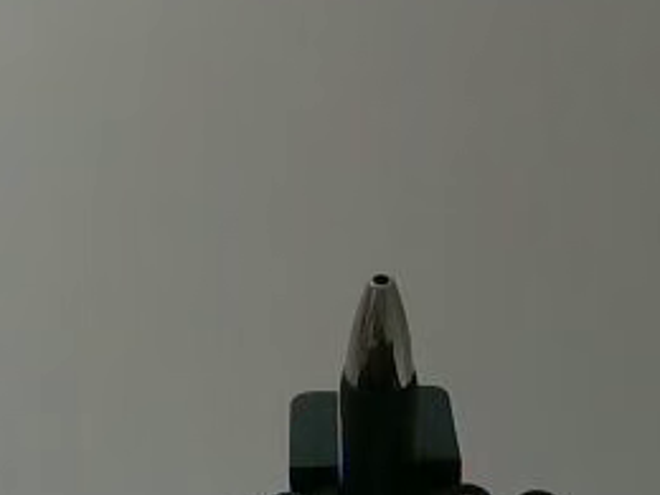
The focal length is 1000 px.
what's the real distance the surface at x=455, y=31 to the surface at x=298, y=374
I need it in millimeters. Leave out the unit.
154

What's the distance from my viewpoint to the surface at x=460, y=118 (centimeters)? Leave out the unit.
33.4

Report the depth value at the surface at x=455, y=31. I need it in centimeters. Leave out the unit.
32.4

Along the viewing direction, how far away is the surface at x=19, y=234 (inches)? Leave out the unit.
17.7

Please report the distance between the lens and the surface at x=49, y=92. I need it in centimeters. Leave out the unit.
41.4

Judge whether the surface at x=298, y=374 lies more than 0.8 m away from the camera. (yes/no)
no

